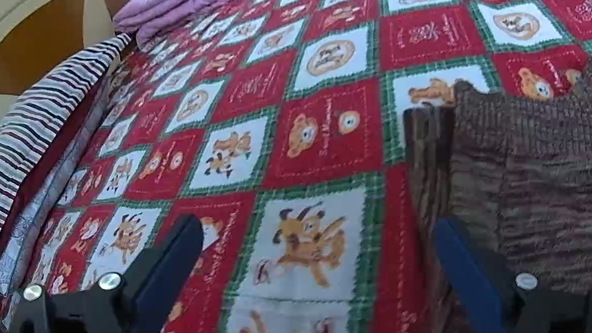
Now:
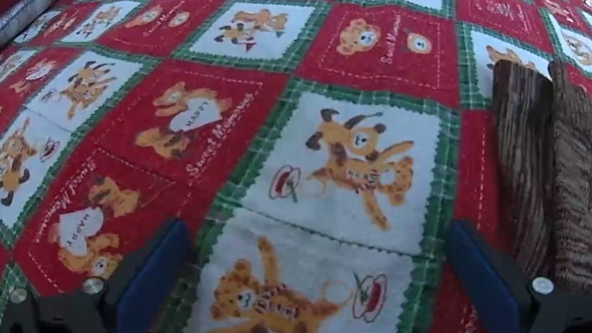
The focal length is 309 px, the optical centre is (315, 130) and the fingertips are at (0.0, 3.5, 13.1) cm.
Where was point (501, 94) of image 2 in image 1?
[410, 145]
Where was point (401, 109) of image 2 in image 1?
[336, 193]
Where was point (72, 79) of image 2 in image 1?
[116, 233]
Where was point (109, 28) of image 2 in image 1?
[129, 181]
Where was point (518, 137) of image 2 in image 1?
[426, 181]
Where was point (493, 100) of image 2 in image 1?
[407, 151]
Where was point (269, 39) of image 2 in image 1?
[241, 162]
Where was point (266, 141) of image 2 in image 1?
[248, 247]
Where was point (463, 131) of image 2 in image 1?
[386, 188]
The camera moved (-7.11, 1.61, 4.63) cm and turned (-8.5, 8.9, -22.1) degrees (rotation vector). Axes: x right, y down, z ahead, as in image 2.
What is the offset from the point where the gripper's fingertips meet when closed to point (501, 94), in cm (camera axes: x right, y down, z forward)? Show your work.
In image 1: (410, 145)
Lens distortion: too large to triangulate
Estimated depth: about 13.8 cm
Right of the camera: about 9.7 cm
Down from the camera: about -1.9 cm
From the fingertips = (right, down, depth) - fingertips = (9.7, -1.9, 13.8) - (0.0, 3.5, 13.1) = (9.7, -5.4, 0.7) cm
If I closed now, would that point be between the fingertips? no
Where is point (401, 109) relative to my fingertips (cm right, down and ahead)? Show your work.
In image 1: (336, 193)
Lens distortion: small
Without the rotation = (336, 193) rotated by (8.5, -8.9, 22.1) degrees = (273, 142)
Parallax in x = 273 - 401 = -128 px
Pixels from centre = 273 - 315 = -42 px
Depth = (focal length * move right - pixels from centre * move ahead) / parallax = (309 * (-7.11) - (-42) * 4.63) / (-128) = (-2196.99 - (-194.46)) / (-128) = -2002.53 / (-128) = 15.6 cm
Right of the camera = (x - centre x) * depth / focal length = (401 - 315) * 15.6 / 309 = 4.3 cm
Down from the camera = (y - centre y) * depth / focal length = (109 - 130) * 15.6 / 309 = -1.1 cm
From the fingertips = (right, down, depth) - fingertips = (4.3, -1.1, 15.6) - (0.0, 3.5, 13.1) = (4.3, -4.6, 2.5) cm
If I closed now, would that point be between the fingertips? no
